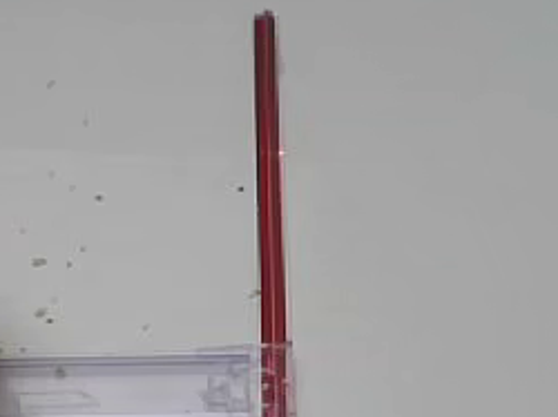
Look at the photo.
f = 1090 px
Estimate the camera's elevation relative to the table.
0.339 m

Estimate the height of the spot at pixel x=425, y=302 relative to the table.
0.000 m

